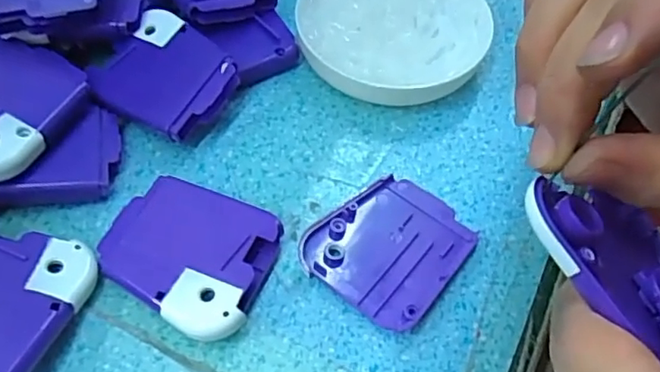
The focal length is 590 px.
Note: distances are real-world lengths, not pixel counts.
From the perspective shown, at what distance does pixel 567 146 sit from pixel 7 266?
0.185 metres

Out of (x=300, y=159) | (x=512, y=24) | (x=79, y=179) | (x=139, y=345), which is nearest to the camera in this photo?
(x=139, y=345)

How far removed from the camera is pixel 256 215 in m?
0.225

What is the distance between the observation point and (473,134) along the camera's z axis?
26.6 centimetres

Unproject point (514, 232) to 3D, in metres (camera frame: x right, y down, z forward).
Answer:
(0.075, 0.019, 0.240)

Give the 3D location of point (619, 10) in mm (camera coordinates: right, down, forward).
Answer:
(63, -38, 129)

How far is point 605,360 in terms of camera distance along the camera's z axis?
5.03 inches

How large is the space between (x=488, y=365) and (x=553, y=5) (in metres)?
0.124

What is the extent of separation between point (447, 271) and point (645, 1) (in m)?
0.127

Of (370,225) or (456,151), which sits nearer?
(370,225)

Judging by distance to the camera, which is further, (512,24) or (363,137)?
(512,24)

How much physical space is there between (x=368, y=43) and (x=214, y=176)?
95 millimetres

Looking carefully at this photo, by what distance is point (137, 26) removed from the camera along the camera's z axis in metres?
0.264

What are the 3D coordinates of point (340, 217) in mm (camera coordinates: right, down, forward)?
(4, 12, 233)

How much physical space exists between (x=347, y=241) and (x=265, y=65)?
0.096m

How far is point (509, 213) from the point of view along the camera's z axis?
244 millimetres

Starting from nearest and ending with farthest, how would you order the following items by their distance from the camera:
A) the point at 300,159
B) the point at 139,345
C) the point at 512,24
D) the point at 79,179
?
1. the point at 139,345
2. the point at 79,179
3. the point at 300,159
4. the point at 512,24

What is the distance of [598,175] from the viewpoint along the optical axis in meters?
0.146

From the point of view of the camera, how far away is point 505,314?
8.70 inches

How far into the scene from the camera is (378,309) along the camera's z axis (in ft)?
0.703

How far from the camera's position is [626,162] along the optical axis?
14.4 cm

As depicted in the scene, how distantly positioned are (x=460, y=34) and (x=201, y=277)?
17.5 cm

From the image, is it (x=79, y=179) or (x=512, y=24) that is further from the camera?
(x=512, y=24)
